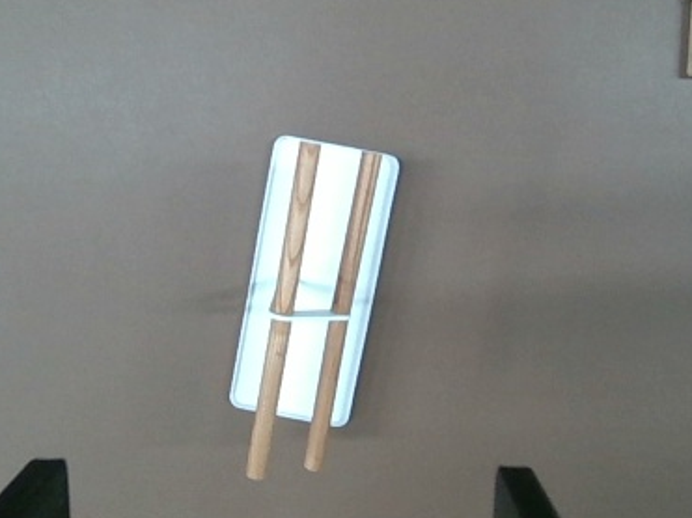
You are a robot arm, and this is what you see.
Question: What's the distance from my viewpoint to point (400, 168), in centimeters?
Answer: 60.7

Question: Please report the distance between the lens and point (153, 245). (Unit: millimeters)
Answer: 618

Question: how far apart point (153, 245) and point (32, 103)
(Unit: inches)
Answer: 6.2

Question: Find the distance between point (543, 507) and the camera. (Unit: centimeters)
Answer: 13.3

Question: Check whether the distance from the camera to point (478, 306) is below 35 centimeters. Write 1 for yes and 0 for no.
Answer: 0

